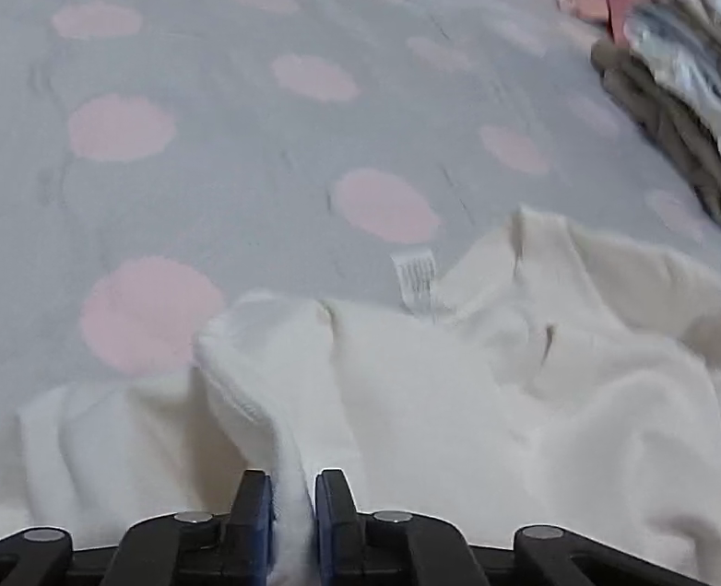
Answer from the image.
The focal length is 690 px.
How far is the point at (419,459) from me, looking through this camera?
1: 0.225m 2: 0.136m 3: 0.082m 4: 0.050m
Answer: 1
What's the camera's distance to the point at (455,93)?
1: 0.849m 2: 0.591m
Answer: 2
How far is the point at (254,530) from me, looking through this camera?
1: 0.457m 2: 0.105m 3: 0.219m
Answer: 2
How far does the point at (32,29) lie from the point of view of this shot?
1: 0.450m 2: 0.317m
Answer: 1
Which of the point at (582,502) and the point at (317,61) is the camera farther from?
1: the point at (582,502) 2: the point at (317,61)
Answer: 2
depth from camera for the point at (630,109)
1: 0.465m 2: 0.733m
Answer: 2
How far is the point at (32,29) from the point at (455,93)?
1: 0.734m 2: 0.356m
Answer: 2
